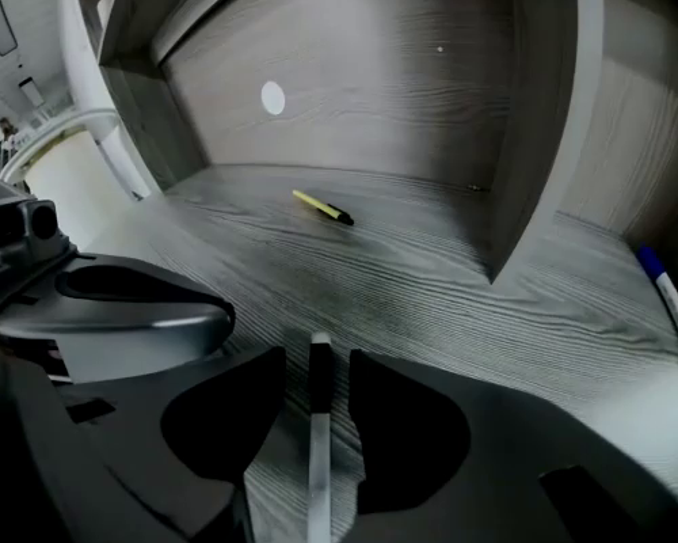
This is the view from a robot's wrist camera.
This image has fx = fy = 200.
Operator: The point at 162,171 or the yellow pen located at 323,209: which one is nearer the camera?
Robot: the yellow pen located at 323,209
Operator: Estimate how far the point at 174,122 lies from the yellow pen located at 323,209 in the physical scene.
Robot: approximately 47.0 centimetres
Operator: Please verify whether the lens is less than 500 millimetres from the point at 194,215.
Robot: yes
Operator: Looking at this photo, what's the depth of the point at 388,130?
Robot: approximately 19.7 centimetres
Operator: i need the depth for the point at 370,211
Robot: approximately 19.4 centimetres
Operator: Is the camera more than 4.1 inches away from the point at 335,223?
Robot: yes
